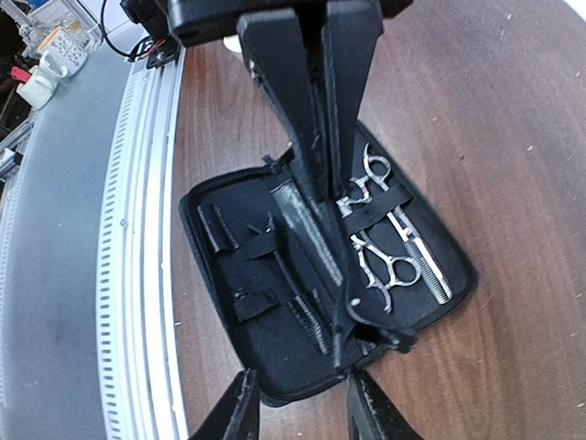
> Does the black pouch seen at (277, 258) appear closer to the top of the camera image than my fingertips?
yes
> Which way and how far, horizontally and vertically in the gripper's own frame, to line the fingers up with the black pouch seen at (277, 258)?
1.9 centimetres to the left / 5.3 centimetres down
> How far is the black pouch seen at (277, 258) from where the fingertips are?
17.9 centimetres
